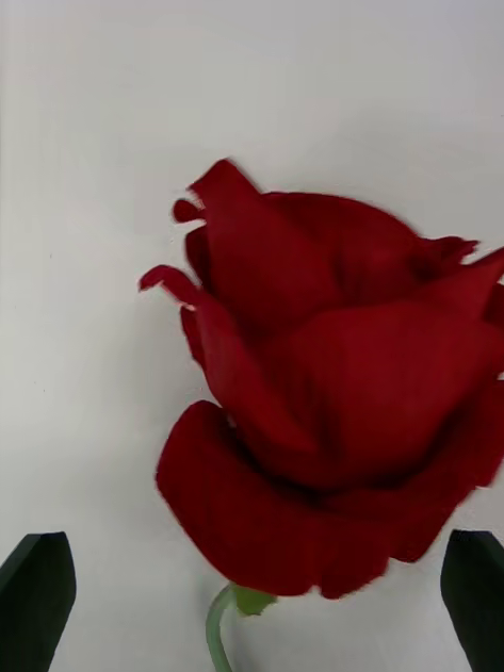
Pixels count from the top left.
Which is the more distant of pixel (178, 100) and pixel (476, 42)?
pixel (178, 100)
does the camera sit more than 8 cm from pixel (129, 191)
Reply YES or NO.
YES
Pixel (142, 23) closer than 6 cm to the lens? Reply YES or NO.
NO
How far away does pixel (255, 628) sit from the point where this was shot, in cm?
~12.5 cm
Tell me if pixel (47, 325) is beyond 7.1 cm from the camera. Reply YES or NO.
YES
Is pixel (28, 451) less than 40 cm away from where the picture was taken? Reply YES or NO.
YES
